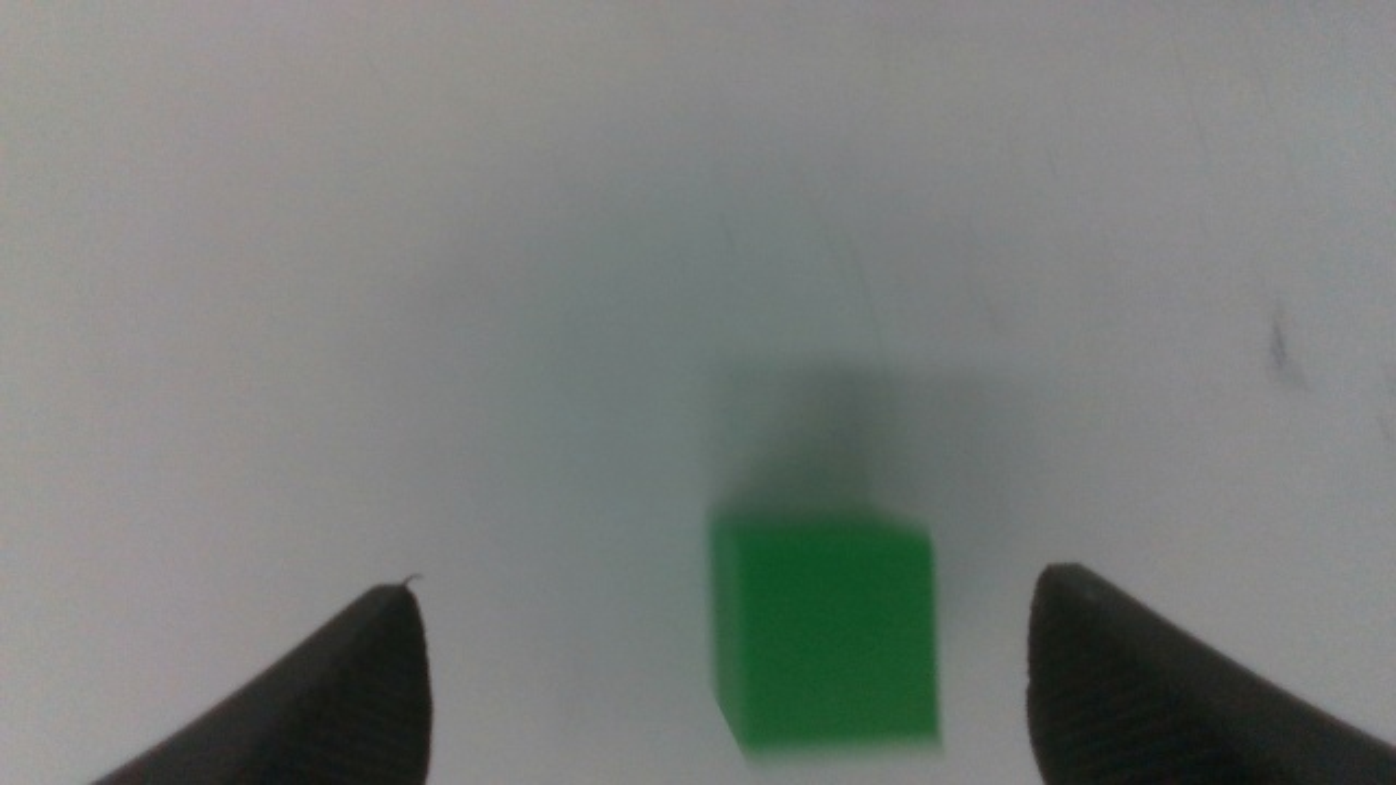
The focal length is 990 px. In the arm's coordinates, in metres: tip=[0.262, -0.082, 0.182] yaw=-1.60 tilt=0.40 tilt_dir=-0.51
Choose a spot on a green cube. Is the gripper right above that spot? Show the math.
Green cube: pixel (821, 576)
Where the gripper would land: (606, 502)
Error right in the image ≈ 0.045 m
Error up in the image ≈ -0.015 m
Image right, in the arm's axes = (cos(yaw), sin(yaw)) = (cos(-1.60), sin(-1.60)) = (-0.029, -1.000)
Image up, in the arm's axes = (-sin(yaw), cos(yaw)) = (1.000, -0.029)
Move = error right · image right + error up · image up = 0.045 · (-0.029, -1.000) + (-0.015) · (1.000, -0.029) = (-0.016, -0.045) m
New position = tip + move = (0.262, -0.082) + (-0.016, -0.045) = (0.246, -0.127) m
Length of the move = √((-0.016)² + (-0.045)²) = 0.048 m
Lined up (within 0.02 m)? 0.048 ≥ 0.02, so no
